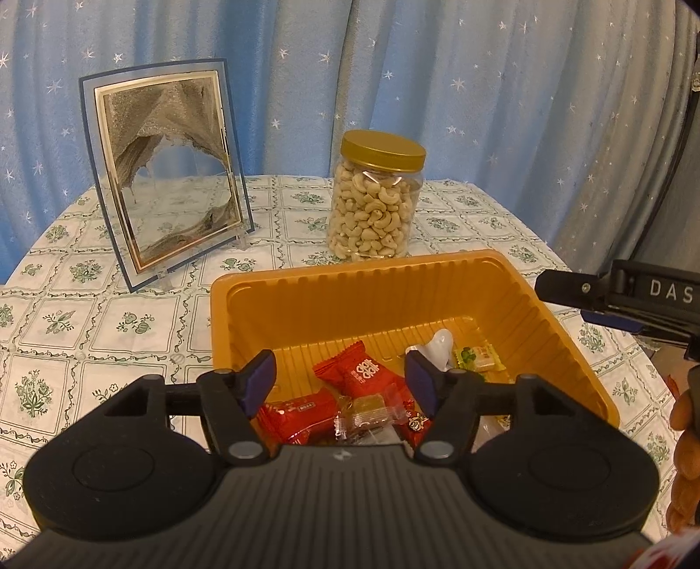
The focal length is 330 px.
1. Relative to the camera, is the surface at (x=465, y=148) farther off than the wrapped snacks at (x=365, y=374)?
yes
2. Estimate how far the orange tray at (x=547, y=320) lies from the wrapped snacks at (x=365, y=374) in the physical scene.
Close to 0.165 m.
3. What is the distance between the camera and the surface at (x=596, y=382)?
Estimated at 0.192 m.
